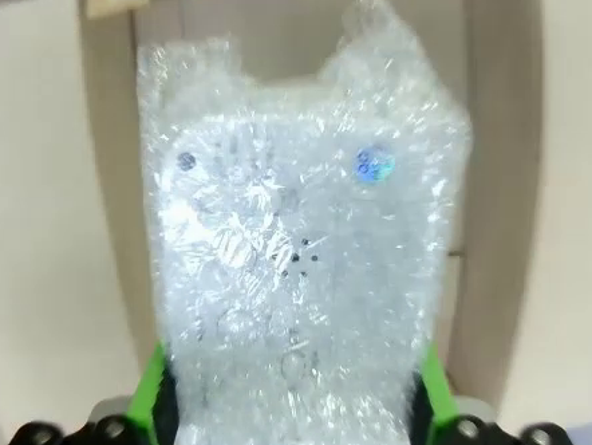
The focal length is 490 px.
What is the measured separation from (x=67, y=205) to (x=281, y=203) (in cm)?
18.2

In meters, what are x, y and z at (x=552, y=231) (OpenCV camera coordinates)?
(0.162, 0.006, 0.278)

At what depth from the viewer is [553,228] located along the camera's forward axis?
27.7 centimetres

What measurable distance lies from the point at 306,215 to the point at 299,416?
57mm

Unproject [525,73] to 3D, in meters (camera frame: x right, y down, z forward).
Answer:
(0.139, -0.089, 0.261)

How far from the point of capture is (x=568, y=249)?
283 mm

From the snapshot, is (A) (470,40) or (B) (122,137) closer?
(B) (122,137)

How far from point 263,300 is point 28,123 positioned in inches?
7.35

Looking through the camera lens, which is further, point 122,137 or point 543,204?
point 122,137

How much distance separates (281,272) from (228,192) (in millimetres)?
23

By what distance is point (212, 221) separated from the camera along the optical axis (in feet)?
0.371

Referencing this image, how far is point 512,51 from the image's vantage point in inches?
10.76

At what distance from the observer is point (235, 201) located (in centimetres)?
11.2

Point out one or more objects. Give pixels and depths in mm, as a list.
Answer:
- open cardboard box (14, 220): 243 mm

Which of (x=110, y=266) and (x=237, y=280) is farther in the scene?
(x=110, y=266)

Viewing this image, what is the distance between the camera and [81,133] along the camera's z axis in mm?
236

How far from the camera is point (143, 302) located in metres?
0.316

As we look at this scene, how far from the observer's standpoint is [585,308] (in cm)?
30.1
